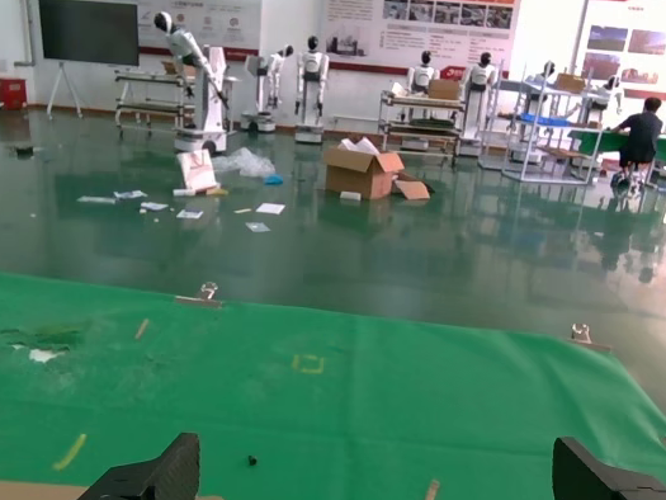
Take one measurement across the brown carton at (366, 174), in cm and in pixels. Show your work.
True span ≈ 57.4 cm
Edges: (327, 170), (393, 177)
Span in the image = √((393 − 327)² + (177 − 170)²) = 66 px
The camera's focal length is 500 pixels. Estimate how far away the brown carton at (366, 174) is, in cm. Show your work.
Depth = focal length × true span / span in the image = 500 × 57.4 / 66 = 434.8 cm
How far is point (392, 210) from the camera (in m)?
4.298
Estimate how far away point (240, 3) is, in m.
6.893
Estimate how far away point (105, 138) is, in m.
5.901
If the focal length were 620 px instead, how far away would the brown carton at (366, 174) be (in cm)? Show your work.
Depth = focal length × true span / span in the image = 620 × 57.4 / 66 = 539.2 cm
